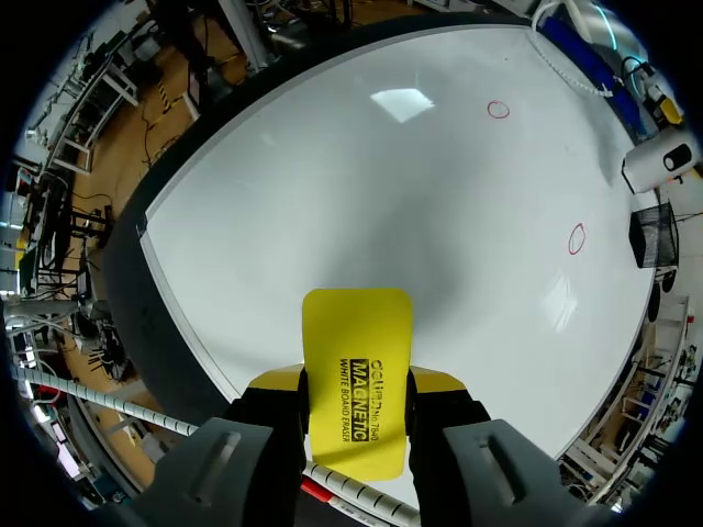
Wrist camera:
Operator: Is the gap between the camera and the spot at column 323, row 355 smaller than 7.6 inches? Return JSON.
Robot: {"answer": true}
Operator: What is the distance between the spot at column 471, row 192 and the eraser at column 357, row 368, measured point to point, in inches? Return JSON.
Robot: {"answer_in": 6.2}
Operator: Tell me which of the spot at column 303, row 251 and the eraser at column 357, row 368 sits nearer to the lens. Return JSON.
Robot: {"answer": "eraser at column 357, row 368"}
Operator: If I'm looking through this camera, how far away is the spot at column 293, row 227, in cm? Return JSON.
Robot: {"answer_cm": 16.5}
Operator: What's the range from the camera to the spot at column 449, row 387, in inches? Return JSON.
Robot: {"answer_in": 3.0}
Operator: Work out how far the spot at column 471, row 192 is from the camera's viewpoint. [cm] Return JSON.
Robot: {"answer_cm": 16.4}
